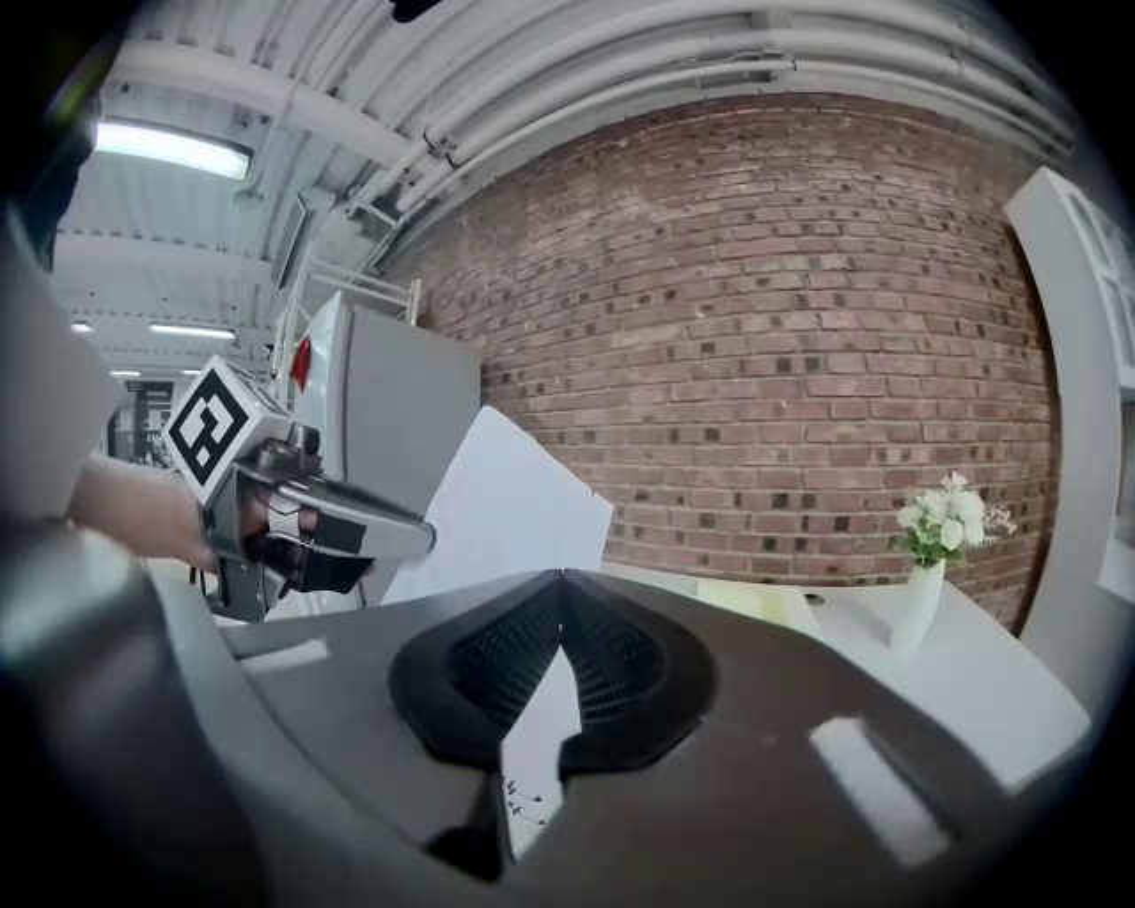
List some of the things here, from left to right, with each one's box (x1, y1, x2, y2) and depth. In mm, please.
1. white cabinet: [270, 293, 481, 619]; 666 mm
2. yellow paper: [695, 578, 821, 638]; 390 mm

